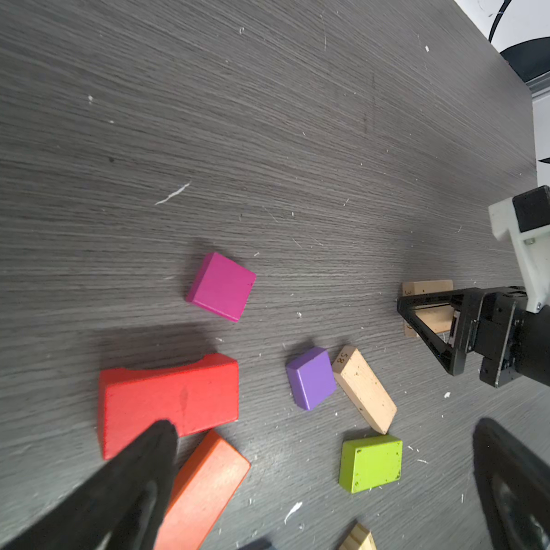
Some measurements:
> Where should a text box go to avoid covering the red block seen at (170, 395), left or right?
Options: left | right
right
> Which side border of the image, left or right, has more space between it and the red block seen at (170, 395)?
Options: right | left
right
